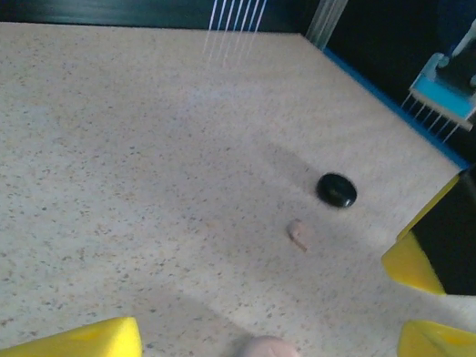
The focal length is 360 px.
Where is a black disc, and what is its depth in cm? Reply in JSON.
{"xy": [337, 189], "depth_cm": 41.0}
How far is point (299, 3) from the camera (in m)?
0.714
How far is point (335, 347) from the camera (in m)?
0.296
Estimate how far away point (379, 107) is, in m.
0.658
